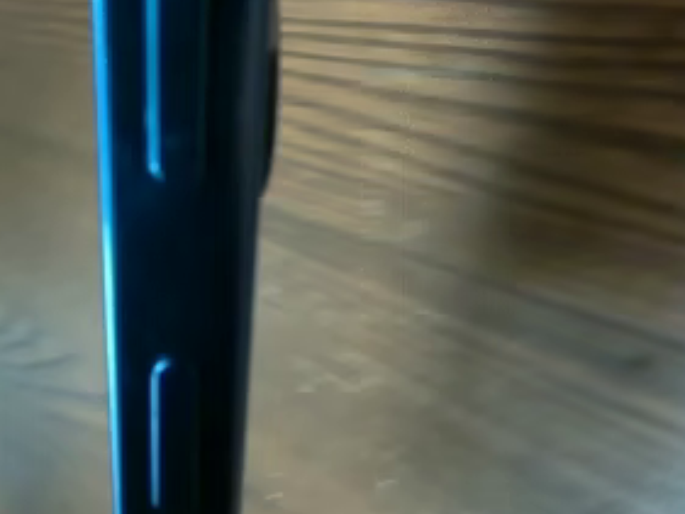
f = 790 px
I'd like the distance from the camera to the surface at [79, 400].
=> The distance from the camera to the surface at [79, 400] comes out to 12.9 inches.
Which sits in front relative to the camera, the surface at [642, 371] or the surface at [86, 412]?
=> Of the two, the surface at [642, 371] and the surface at [86, 412], the one nearest the camera is the surface at [642, 371].
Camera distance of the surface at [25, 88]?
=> Seen from the camera, the surface at [25, 88] lies at a depth of 12.4 inches.
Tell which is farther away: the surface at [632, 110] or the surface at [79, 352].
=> Ranking the surface at [632, 110] and the surface at [79, 352] by depth, the farther comes out as the surface at [79, 352].
